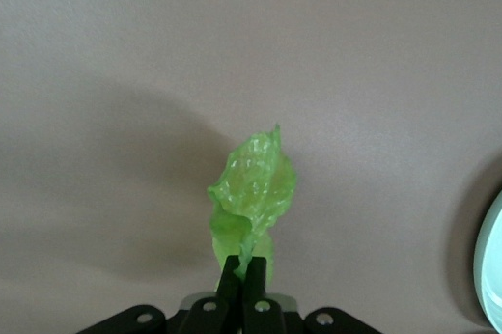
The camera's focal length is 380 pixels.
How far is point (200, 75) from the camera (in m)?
0.250
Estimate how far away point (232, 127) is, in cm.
26.2
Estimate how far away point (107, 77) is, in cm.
23.3
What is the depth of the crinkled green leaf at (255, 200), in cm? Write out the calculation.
True size ≈ 3.7 cm
Edges: (208, 188), (287, 209)
Size in the image = √((287 − 208)² + (209 − 188)²) = 82 px
Distance = focal length × true size ÷ size in the image = 380 × 3.7 ÷ 82 = 17.1 cm
